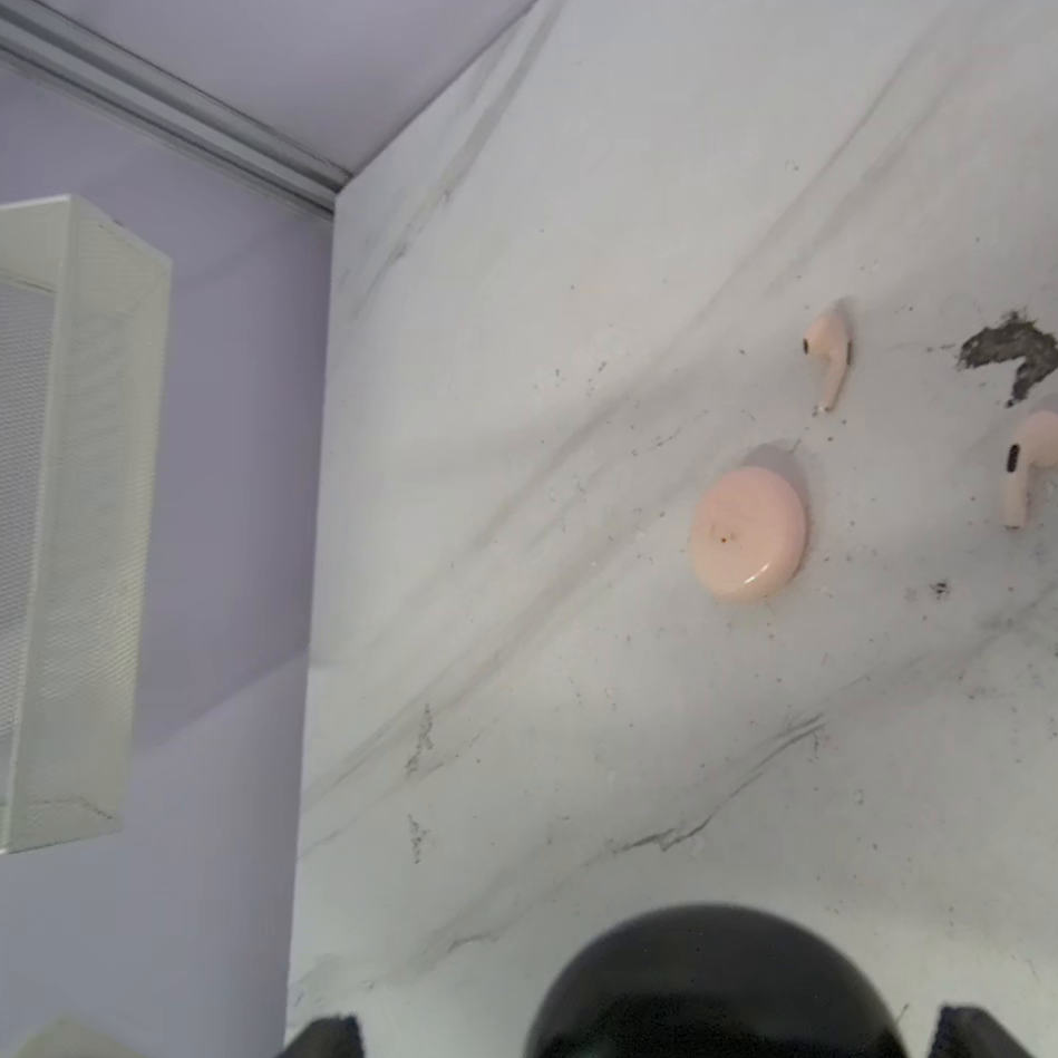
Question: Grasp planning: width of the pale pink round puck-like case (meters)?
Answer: 0.046 metres.

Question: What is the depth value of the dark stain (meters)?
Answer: 0.239 metres.

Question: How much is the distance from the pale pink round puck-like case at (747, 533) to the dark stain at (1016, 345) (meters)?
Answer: 0.104 metres.

